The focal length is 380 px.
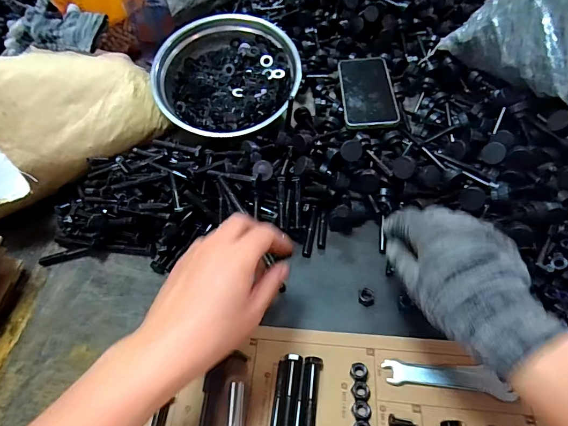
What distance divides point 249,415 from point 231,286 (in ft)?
0.495

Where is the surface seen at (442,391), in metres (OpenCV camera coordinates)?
(0.144, 0.163, 0.344)

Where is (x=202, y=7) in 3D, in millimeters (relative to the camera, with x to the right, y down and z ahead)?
(-165, -415, 763)

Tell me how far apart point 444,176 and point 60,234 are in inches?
19.10

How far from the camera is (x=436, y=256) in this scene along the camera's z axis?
0.284 m

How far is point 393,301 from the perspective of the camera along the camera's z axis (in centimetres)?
40.3

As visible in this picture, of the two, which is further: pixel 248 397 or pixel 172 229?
pixel 172 229

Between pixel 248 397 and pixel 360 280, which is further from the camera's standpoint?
pixel 360 280

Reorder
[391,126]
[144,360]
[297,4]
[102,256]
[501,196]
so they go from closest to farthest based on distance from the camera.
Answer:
[144,360] → [501,196] → [102,256] → [391,126] → [297,4]

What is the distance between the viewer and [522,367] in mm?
243

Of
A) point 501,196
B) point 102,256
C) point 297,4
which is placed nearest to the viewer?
point 501,196

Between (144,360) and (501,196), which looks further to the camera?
(501,196)

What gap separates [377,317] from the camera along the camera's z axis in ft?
1.306

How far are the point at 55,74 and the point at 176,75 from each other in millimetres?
174

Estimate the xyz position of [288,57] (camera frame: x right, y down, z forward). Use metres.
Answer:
(0.007, -0.237, 0.576)

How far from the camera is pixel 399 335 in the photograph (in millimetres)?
386

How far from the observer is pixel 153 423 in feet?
1.104

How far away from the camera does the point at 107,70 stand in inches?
20.69

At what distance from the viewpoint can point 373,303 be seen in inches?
15.90

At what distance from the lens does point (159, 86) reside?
55.6 cm

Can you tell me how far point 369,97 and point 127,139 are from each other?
14.15 inches

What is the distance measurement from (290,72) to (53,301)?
17.36 inches

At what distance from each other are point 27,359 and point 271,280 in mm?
289
